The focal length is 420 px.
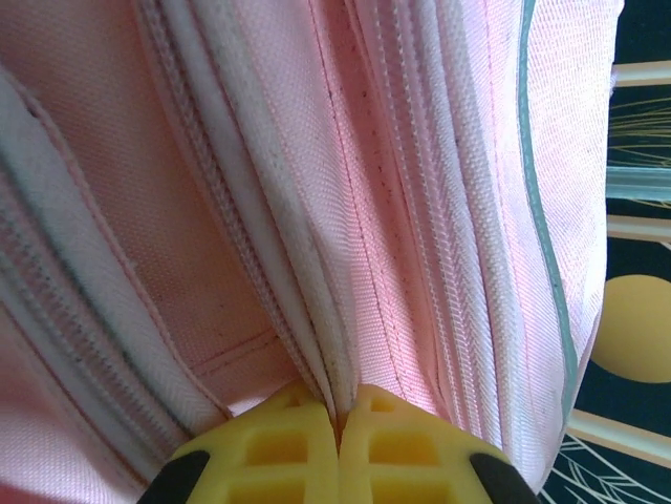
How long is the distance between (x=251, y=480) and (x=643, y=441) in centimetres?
77.5

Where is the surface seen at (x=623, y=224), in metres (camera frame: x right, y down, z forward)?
(0.521, -0.054, 0.738)

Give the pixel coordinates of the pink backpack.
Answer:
(419, 158)

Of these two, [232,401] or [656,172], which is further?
[656,172]

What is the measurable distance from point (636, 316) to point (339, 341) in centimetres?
78.0

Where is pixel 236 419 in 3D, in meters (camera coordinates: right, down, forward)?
(-0.017, 0.030, 0.074)

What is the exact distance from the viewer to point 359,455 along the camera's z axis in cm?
6.3

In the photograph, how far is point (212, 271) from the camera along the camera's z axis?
0.276ft

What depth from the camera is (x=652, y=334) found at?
660mm

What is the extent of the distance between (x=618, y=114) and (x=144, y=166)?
74.6 cm

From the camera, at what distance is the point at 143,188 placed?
76 millimetres

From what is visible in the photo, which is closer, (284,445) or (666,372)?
(284,445)

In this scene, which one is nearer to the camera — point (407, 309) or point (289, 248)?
point (289, 248)

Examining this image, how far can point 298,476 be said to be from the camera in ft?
0.191

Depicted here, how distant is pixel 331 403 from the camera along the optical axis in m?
0.081

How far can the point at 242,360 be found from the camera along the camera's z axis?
0.090 metres

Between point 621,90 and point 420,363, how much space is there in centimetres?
66.1

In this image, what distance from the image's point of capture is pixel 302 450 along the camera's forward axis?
0.069 meters
